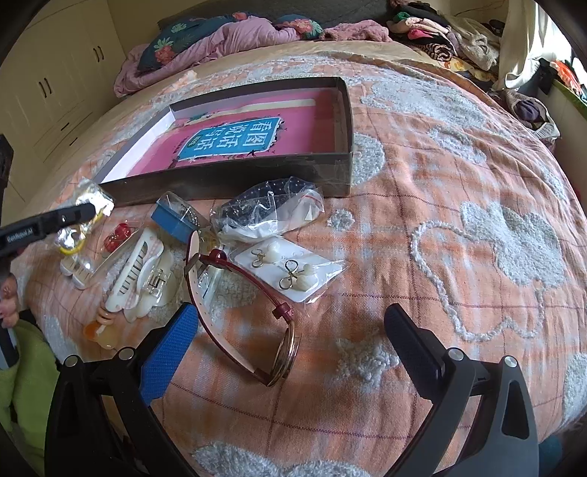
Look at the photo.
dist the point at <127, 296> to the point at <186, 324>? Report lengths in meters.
0.073 m
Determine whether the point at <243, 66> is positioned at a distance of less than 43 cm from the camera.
No
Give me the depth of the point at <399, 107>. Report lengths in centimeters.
26.8 cm
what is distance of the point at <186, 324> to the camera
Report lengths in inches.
3.8 in
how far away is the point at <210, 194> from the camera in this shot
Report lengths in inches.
7.3 in
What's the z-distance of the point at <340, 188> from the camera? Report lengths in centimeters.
16.6 cm
